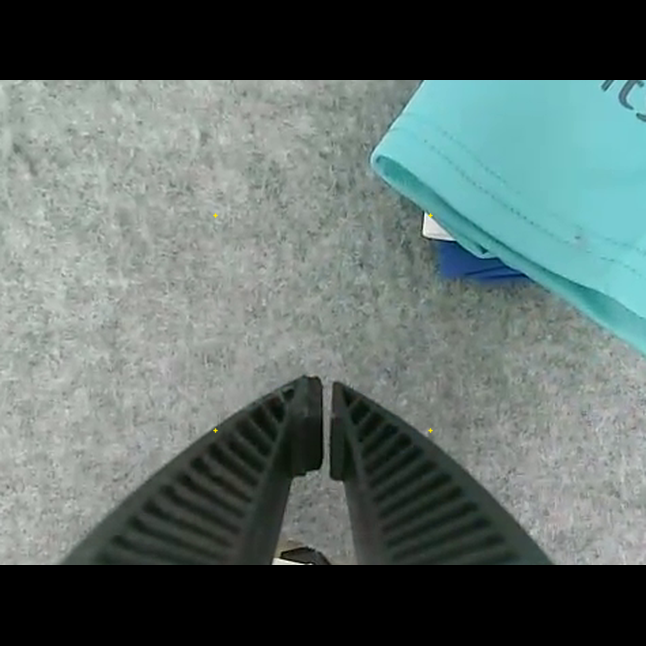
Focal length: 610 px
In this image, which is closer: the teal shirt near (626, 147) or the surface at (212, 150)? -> teal shirt near (626, 147)
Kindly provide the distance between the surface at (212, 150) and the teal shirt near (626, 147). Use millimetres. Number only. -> 152
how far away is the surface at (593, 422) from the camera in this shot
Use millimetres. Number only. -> 254
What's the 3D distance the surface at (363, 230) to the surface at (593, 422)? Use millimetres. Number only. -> 126
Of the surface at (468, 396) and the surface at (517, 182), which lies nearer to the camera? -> surface at (517, 182)
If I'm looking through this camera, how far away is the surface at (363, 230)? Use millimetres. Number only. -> 248
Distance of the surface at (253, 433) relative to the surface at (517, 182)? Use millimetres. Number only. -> 120
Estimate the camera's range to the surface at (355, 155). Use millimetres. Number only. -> 247
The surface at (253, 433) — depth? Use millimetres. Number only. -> 117
